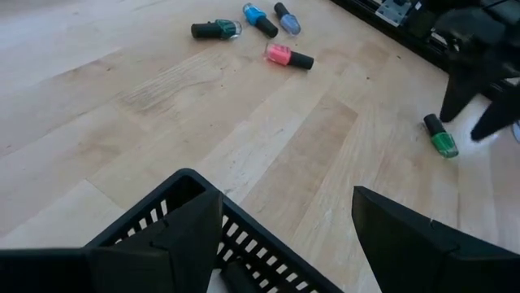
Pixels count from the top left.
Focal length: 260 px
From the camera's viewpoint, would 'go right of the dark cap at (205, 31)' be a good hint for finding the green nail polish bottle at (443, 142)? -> yes
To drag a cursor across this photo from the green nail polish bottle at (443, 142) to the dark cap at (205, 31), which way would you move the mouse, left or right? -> left
